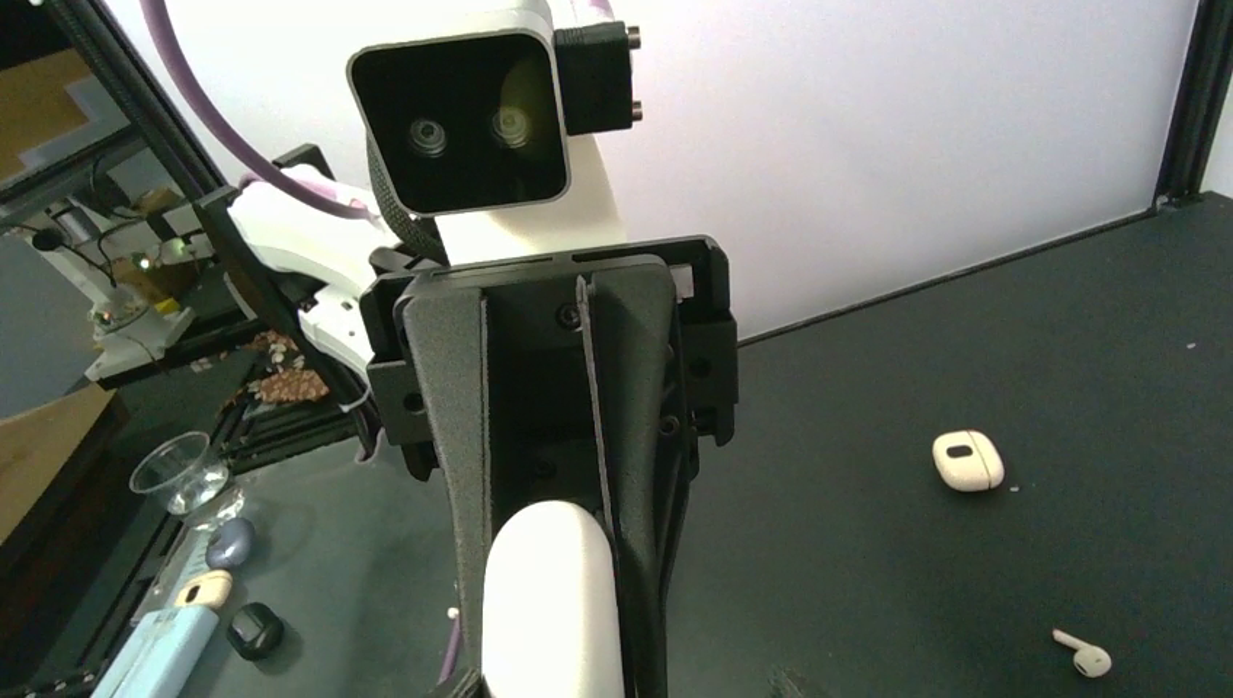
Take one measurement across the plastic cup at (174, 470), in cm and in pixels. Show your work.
True span ~ 8.1 cm
Edge pixels: (159, 447), (197, 506)
Span in the image = sqrt((197 - 159)**2 + (506 - 447)**2) = 70 px
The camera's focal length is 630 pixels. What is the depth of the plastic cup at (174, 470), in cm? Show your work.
Depth = focal length * true span / span in the image = 630 * 8.1 / 70 = 72.9 cm
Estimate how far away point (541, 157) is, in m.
0.15
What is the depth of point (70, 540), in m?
1.93
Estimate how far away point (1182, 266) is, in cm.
61.4
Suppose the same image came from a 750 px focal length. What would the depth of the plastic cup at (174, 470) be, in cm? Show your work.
Depth = focal length * true span / span in the image = 750 * 8.1 / 70 = 86.8 cm
